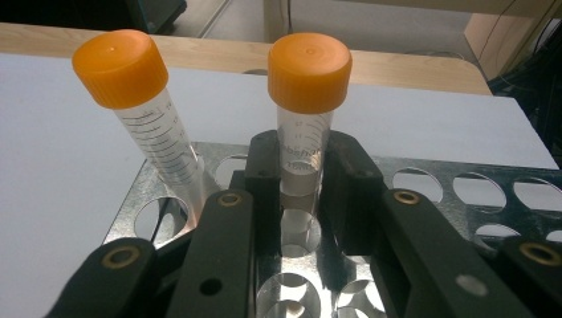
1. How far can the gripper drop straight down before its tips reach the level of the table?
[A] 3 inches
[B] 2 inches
[A] 3 inches
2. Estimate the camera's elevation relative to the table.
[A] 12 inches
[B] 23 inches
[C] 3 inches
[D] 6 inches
[D] 6 inches
